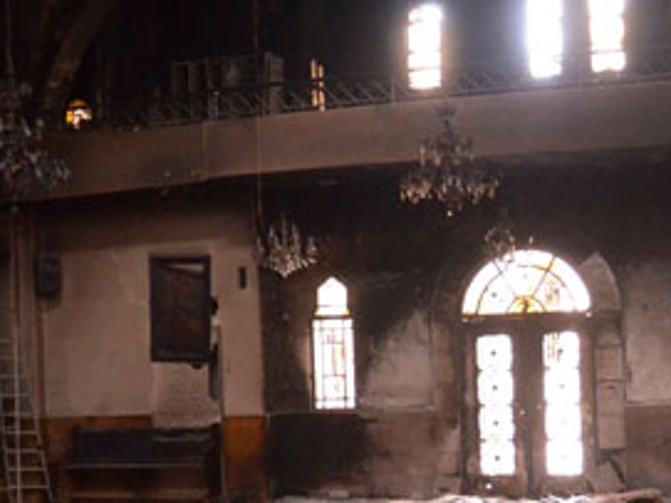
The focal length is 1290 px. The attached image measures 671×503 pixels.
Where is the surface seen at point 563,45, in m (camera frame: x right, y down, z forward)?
(2.66, -2.41, 15.06)

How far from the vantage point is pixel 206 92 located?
560 inches

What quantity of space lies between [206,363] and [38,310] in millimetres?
2285

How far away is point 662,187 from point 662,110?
153 centimetres

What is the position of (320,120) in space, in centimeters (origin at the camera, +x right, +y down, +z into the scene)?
(-14, -138, 1386)

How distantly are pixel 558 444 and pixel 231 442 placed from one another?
12.5 feet

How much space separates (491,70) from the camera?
13775mm

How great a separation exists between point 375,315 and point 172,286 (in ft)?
7.80

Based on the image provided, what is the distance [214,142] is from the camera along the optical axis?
14296mm

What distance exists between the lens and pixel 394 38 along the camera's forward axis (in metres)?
15.9

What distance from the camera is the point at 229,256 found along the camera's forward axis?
50.0 ft

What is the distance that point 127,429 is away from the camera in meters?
15.4

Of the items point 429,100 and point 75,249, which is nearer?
point 429,100

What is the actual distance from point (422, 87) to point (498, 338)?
299 cm

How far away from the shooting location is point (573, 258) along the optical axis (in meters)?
14.3

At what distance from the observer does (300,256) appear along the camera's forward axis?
14.7 metres

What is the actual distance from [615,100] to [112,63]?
21.8ft

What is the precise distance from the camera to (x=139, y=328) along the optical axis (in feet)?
51.2

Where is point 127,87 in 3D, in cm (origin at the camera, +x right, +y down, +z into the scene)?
(-255, -201, 1662)
